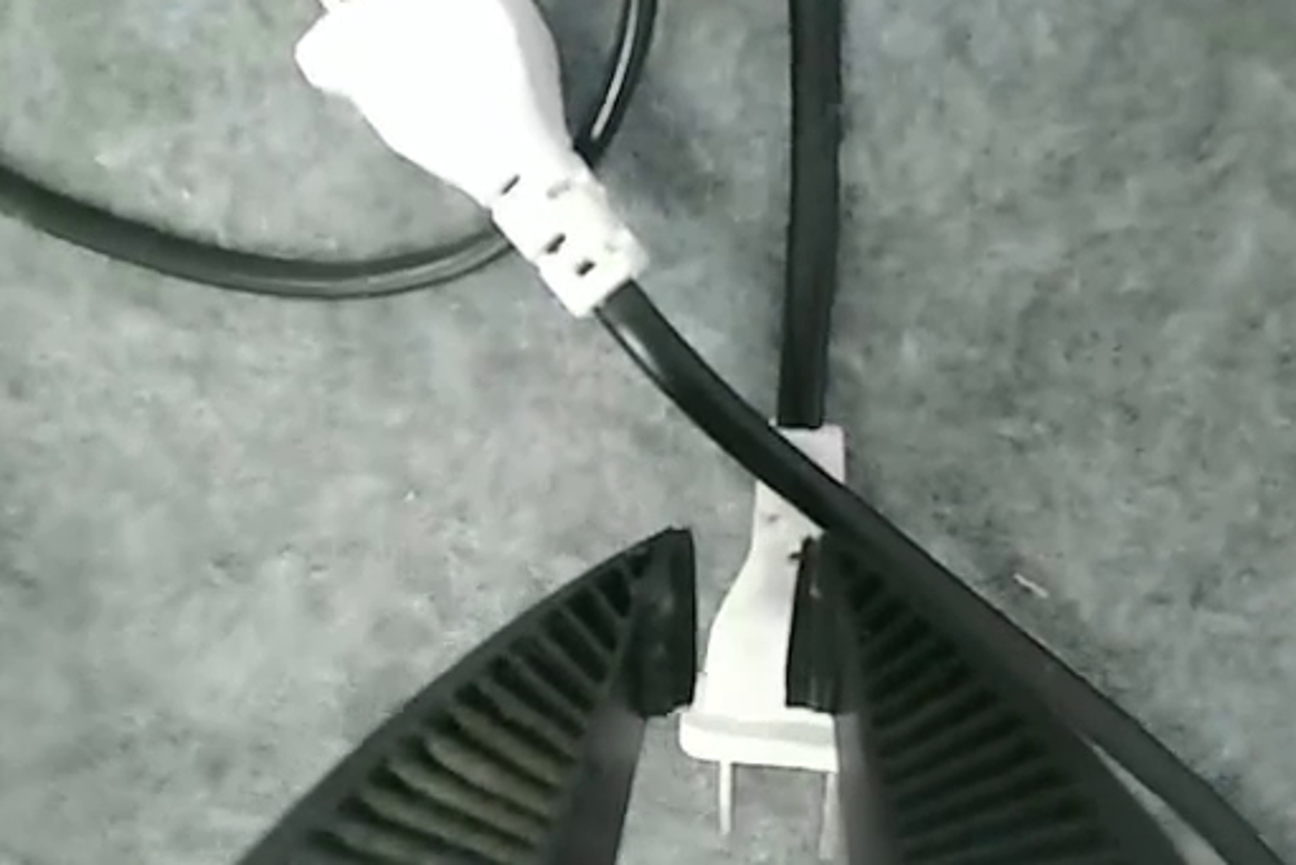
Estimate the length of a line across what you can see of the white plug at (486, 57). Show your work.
Physical size ≈ 1.9 cm
Opposite edges: (403, 153), (533, 4)
Apparent size = √((533 − 403)² + (153 − 4)²) = 198 px
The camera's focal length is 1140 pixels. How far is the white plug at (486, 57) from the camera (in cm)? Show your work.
Depth = focal length × physical size ÷ apparent size = 1140 × 1.9 ÷ 198 = 10.9 cm
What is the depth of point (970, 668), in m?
0.104
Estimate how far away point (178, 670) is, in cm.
14.6
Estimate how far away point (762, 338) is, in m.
0.131
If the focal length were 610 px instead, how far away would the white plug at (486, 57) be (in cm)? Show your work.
Depth = focal length × physical size ÷ apparent size = 610 × 1.9 ÷ 198 = 5.9 cm
